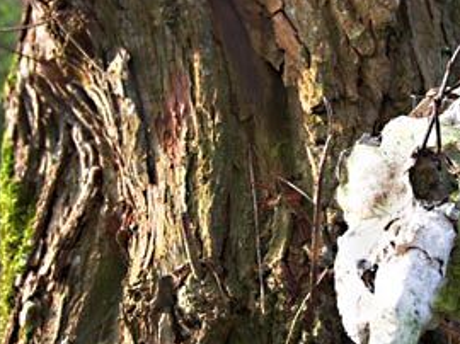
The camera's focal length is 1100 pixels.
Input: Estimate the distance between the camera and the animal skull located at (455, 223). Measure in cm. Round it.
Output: 66 centimeters
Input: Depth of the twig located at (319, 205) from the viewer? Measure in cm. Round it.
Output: 78 centimeters
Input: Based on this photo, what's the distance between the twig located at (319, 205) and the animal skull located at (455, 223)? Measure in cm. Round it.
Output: 14 centimeters
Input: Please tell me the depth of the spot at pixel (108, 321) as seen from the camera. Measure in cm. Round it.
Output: 89 centimeters
